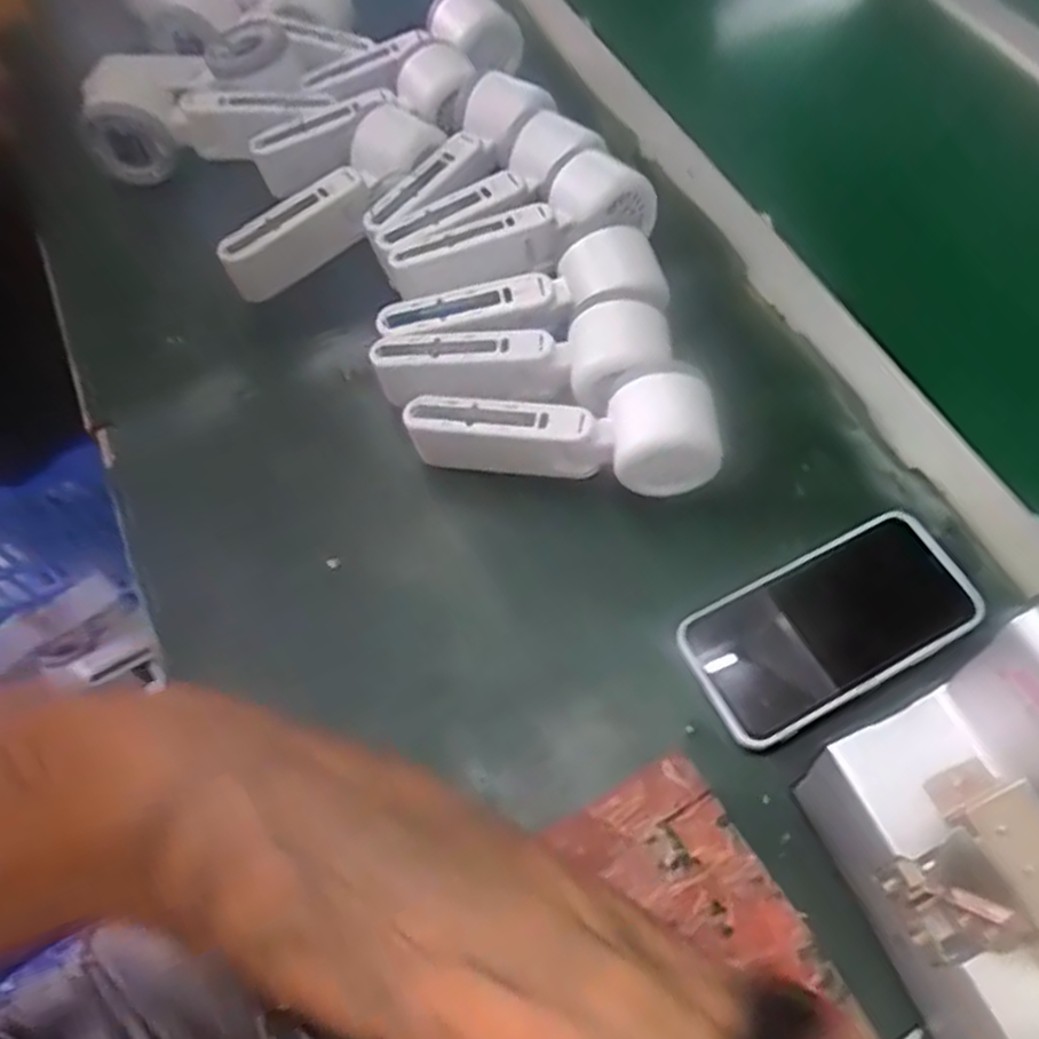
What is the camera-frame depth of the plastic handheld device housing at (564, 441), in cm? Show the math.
Edges: (419, 457), (720, 427)
True size across the line of sight ≈ 16.2 cm
Size in the image = √((720 − 419)² + (457 − 427)²) = 302 px
Focal length ≈ 850 px
Distance = focal length × true size ÷ size in the image = 850 × 16.2 ÷ 302 = 45.6 cm
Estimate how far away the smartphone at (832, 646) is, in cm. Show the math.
Edges: (706, 695), (947, 554)
True size across the line of sight ≈ 14.1 cm
Size in the image = √((947 − 706)² + (695 − 554)²) = 279 px
Distance = focal length × true size ÷ size in the image = 850 × 14.1 ÷ 279 = 43.0 cm
